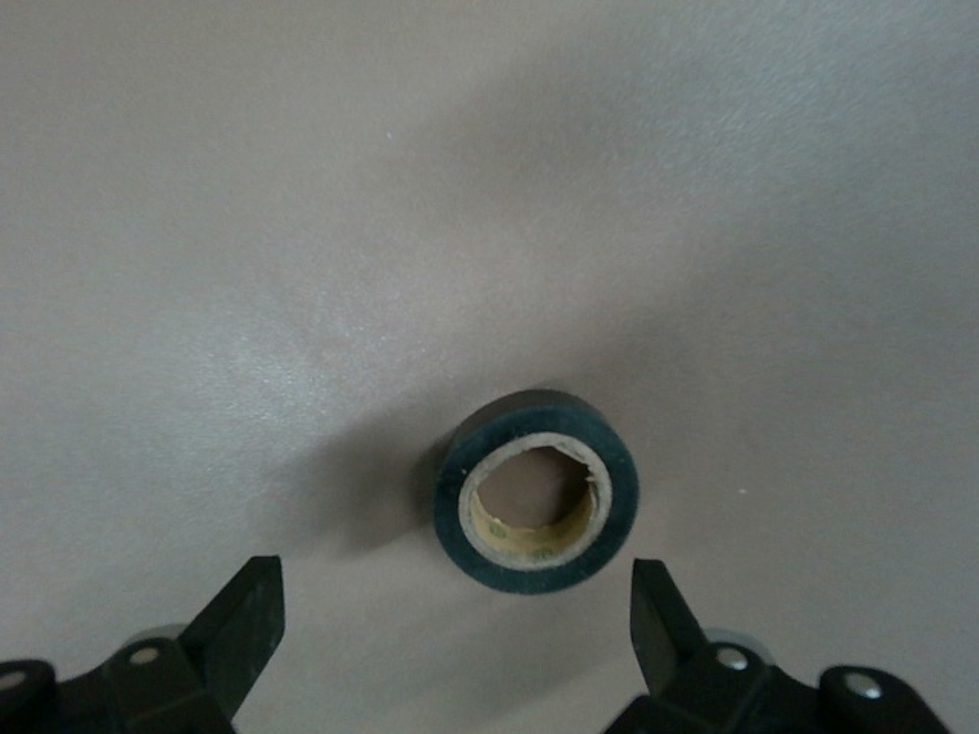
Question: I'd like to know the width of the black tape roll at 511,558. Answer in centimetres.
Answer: 5.2

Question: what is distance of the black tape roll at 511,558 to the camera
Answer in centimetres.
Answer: 15.7

